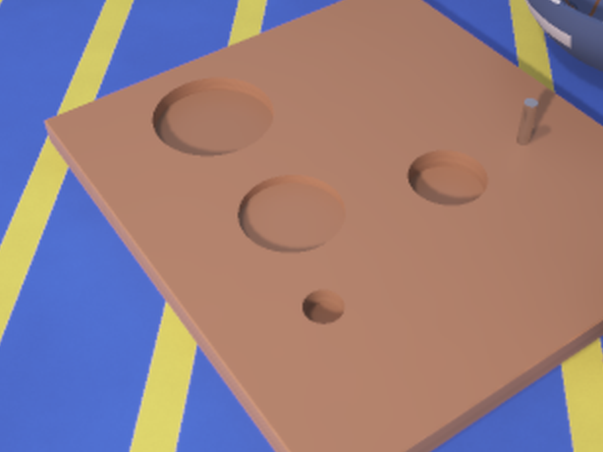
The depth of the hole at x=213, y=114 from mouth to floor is 0.5 cm.
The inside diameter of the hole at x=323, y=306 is 1.2 cm.
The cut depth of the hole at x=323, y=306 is 0.6 cm.
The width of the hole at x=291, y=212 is 3.2 cm.
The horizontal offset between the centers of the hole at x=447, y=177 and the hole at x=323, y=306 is 6.3 cm.
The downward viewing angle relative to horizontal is 47 degrees.
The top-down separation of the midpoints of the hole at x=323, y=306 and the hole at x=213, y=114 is 8.9 cm.
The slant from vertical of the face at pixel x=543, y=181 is 90 degrees.
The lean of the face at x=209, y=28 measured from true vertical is 90 degrees.
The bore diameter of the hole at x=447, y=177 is 2.5 cm.
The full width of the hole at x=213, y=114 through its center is 4.1 cm.
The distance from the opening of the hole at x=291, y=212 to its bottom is 0.3 cm.
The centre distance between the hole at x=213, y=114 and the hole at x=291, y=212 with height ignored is 5.3 cm.
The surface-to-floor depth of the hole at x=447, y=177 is 0.7 cm.
